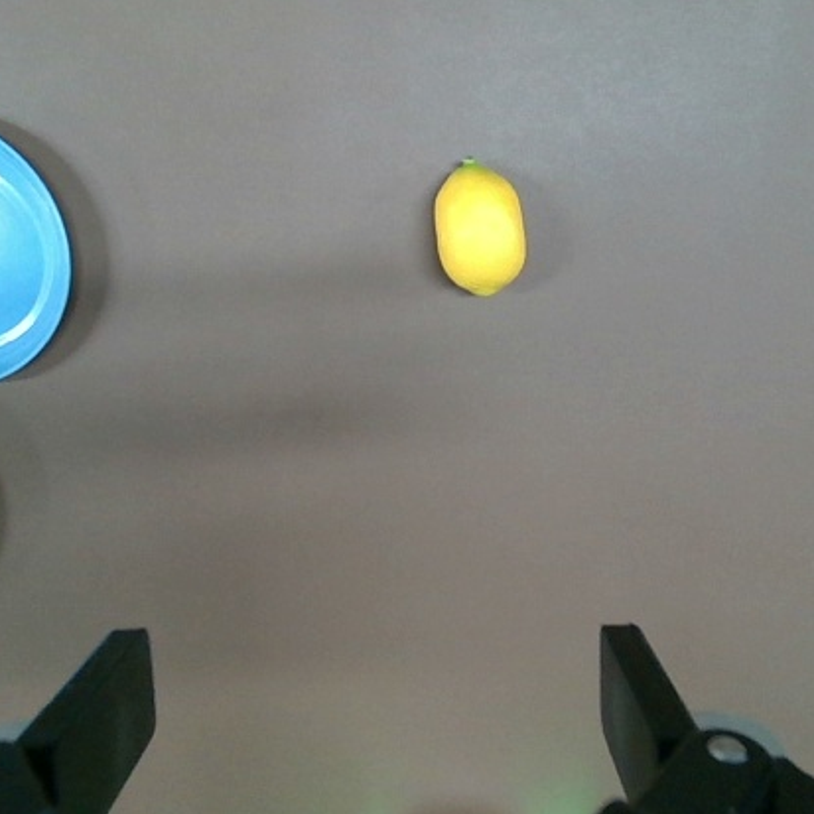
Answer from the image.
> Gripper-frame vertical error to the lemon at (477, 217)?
Up by 113 millimeters.
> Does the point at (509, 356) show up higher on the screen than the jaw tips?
Yes.
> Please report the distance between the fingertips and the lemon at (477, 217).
371 millimeters.
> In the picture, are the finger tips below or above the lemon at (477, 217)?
Below.
